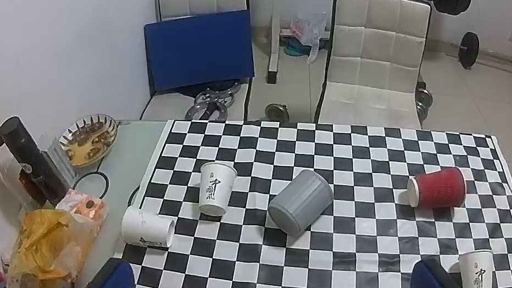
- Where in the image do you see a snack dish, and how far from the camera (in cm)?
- (x=88, y=140), 77.8cm
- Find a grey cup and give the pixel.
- (x=300, y=208)
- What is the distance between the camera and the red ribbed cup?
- About 61.1cm.
